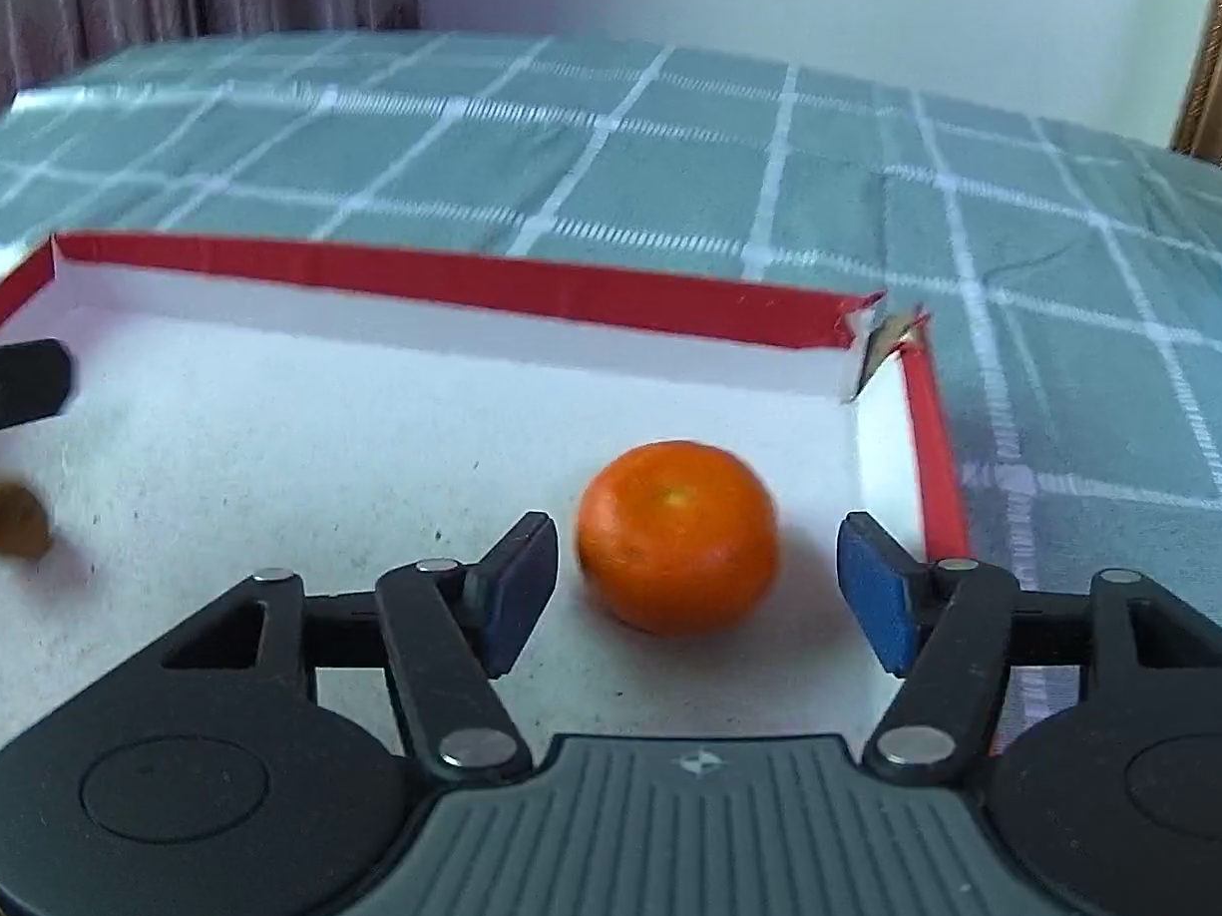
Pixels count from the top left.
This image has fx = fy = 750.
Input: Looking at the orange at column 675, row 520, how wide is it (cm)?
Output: The real-world width of the orange at column 675, row 520 is close to 4 centimeters.
